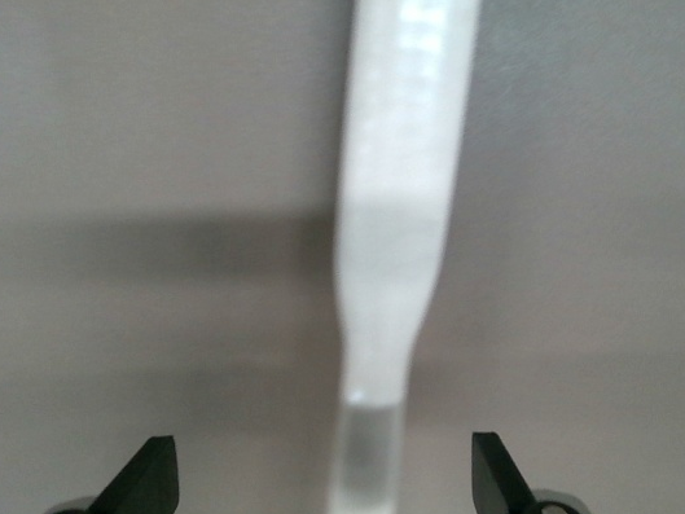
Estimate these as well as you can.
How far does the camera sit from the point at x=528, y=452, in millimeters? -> 242 millimeters
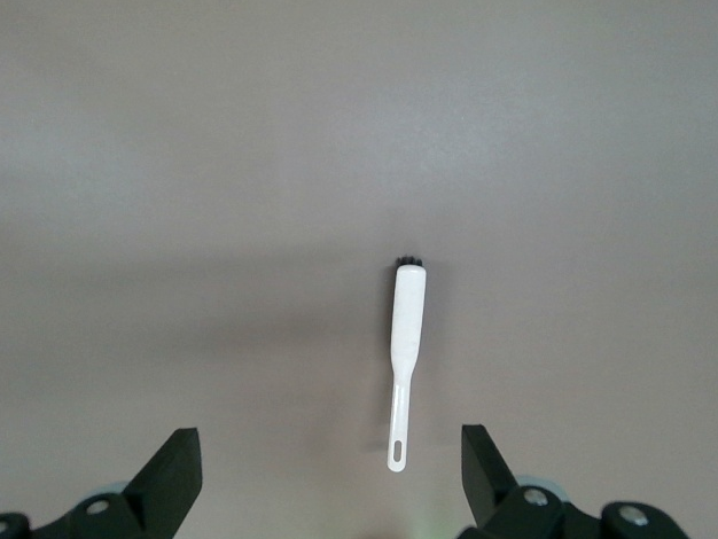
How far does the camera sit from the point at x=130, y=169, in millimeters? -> 605 millimeters
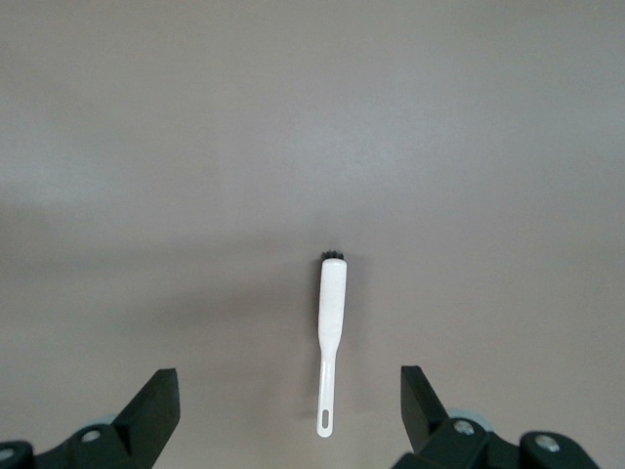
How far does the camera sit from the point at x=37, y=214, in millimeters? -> 606 millimeters
